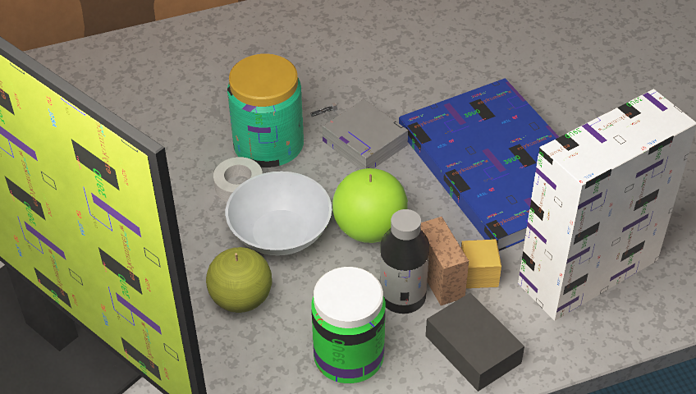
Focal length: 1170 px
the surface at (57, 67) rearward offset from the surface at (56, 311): 355 millimeters
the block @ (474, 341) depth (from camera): 1179 millimeters
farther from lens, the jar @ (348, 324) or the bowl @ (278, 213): the bowl
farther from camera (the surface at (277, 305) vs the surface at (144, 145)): the surface at (277, 305)
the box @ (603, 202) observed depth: 1126 millimeters
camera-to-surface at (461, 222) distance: 1329 millimeters
